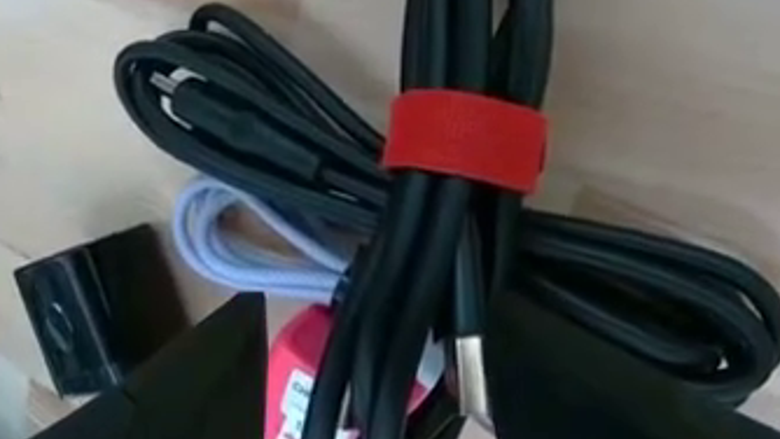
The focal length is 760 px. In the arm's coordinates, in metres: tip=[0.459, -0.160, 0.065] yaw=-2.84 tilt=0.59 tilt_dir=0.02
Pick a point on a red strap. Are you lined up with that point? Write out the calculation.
Red strap: at (463, 138)
Spot straight below the gripper: (421, 302)
Gap right in the picture: about 0.003 m
Gap up in the picture: about 0.026 m
Picture right, in the arm's axes = (cos(yaw), sin(yaw)) = (cos(-2.84), sin(-2.84)) = (-0.955, -0.297)
Picture up, in the arm's axes = (-sin(yaw), cos(yaw)) = (0.297, -0.955)
Move = gap right * picture right + gap up * picture up = 0.003 * (-0.955, -0.297) + 0.026 * (0.297, -0.955) = (0.005, -0.026) m
Goal = tip + move = (0.459, -0.160) + (0.005, -0.026) = (0.464, -0.186) m
Distance to move = sqrt(0.005^2 + (-0.026)^2) = 0.026 m
Lined up (within 0.02 m)? 0.026 >= 0.02, so no
